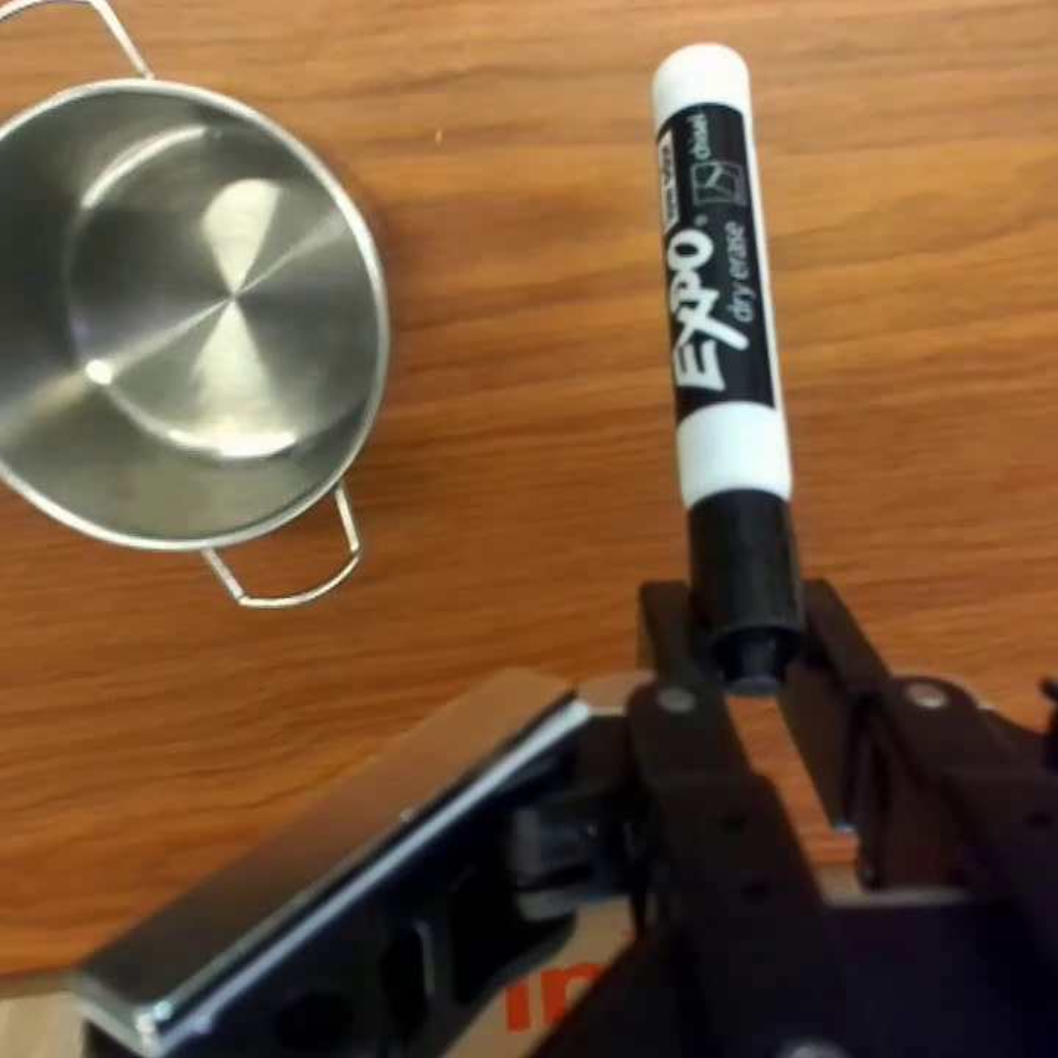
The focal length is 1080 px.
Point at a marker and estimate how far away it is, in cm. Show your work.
Position in the image: (723, 354)
Edges: (672, 373), (776, 365)
Size in the image = sqrt((776 - 672)**2 + (373 - 365)**2) = 104 px
Real size ~ 1.6 cm
Distance from the camera = focal length * real size / size in the image = 1080 * 1.6 / 104 = 16.6 cm
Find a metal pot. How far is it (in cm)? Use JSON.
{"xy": [156, 299], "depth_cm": 28.8}
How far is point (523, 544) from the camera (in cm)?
31.8
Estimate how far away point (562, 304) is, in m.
0.295
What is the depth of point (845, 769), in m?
0.136
